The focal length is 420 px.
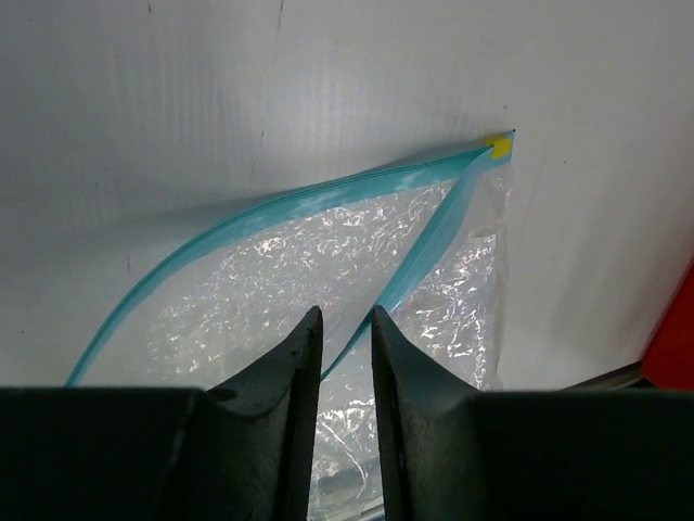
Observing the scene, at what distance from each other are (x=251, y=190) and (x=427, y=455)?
0.479 ft

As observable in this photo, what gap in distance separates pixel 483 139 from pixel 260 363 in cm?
18.0

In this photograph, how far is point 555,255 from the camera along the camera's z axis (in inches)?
11.99

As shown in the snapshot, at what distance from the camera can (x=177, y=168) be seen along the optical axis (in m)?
0.162

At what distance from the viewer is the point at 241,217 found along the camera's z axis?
0.598 feet

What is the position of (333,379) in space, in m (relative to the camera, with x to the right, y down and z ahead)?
(-0.008, 0.073, 0.257)

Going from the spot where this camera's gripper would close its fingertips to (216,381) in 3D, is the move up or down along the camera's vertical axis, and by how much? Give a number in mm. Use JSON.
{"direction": "down", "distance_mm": 45}

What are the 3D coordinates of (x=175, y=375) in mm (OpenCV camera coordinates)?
(-82, 56, 202)

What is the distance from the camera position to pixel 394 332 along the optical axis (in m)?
0.120

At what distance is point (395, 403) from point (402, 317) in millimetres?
173

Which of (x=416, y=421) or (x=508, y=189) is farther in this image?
(x=508, y=189)

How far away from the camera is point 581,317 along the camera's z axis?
0.365 m

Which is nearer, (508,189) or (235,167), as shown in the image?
(235,167)

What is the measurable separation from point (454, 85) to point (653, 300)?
356mm

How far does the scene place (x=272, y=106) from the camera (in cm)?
16.7

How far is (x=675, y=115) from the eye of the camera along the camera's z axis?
293 millimetres

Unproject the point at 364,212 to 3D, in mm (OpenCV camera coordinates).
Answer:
(9, -23, 210)

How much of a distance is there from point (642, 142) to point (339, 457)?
30.6 centimetres

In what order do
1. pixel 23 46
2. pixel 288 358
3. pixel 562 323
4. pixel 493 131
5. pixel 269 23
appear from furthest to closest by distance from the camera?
pixel 562 323 → pixel 493 131 → pixel 269 23 → pixel 23 46 → pixel 288 358

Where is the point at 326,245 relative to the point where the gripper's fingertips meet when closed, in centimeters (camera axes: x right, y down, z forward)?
(-0.8, -2.4, 6.0)

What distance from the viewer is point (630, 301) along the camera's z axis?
393mm

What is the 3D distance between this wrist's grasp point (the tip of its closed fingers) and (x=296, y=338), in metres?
0.038

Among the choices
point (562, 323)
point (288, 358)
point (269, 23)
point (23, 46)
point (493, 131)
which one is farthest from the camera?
point (562, 323)

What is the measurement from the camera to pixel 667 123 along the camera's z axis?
0.962ft

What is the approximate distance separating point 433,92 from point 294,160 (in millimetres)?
74

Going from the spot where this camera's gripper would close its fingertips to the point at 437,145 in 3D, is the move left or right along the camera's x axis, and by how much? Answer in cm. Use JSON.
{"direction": "right", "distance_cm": 4.8}

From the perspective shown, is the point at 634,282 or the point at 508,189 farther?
the point at 634,282
